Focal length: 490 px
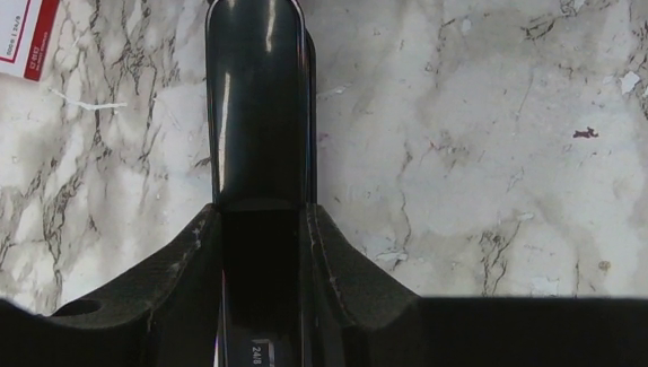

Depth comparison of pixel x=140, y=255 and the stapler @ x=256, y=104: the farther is pixel x=140, y=255.
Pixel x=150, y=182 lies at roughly twenty-two centimetres from the camera.
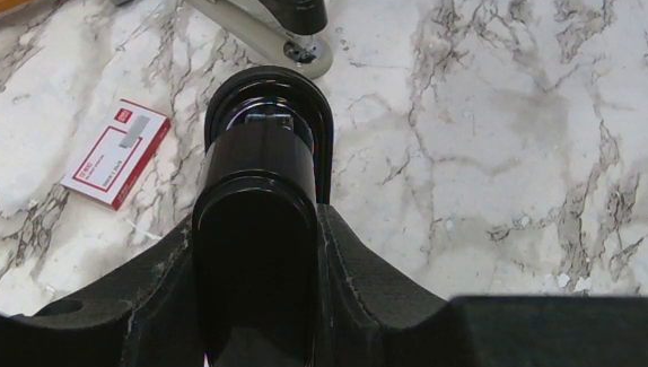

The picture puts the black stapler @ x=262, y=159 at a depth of eleven centimetres.
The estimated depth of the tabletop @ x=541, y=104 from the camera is thirty-four centimetres.
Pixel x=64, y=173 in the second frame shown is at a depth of thirty-one centimetres.
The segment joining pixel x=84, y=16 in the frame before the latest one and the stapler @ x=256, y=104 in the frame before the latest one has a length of sixteen centimetres.
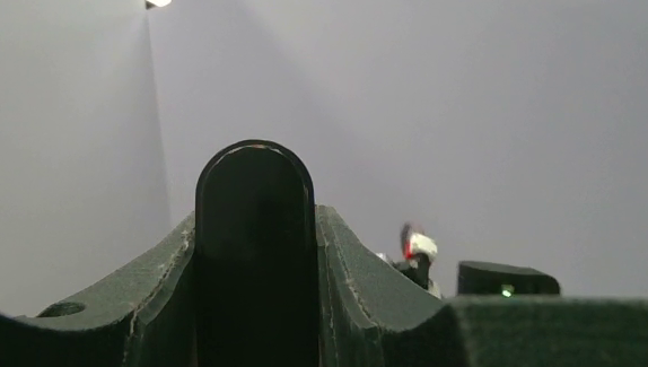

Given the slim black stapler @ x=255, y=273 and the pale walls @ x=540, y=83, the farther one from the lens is the pale walls.
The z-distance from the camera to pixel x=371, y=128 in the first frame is twenty-one centimetres.
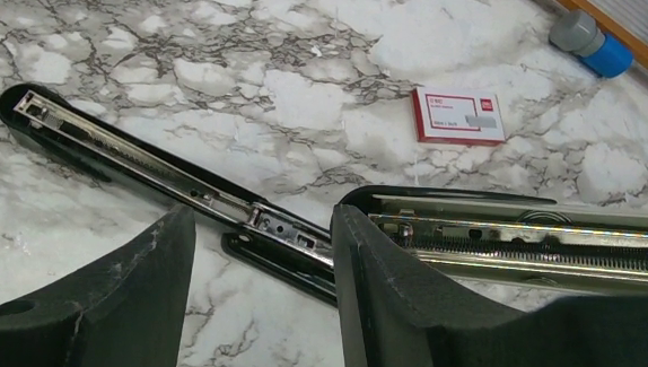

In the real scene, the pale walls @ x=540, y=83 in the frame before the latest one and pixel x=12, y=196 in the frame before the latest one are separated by seventy-four centimetres, point to point.
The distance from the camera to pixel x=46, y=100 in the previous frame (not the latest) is sixty-nine centimetres.
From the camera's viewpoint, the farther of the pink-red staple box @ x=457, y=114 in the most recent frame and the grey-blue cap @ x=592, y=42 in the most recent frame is the grey-blue cap.
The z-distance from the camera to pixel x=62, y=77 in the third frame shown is seventy-two centimetres.
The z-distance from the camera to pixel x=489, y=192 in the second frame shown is thirty-one centimetres.
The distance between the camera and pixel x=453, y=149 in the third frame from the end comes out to thirty-two centimetres.
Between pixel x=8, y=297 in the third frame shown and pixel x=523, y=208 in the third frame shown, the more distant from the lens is pixel x=523, y=208 in the third frame shown.
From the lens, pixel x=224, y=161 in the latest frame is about twenty-nine centimetres away.
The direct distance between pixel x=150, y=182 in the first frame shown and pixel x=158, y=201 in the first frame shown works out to one centimetre.
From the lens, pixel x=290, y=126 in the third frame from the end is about fifteen centimetres away.
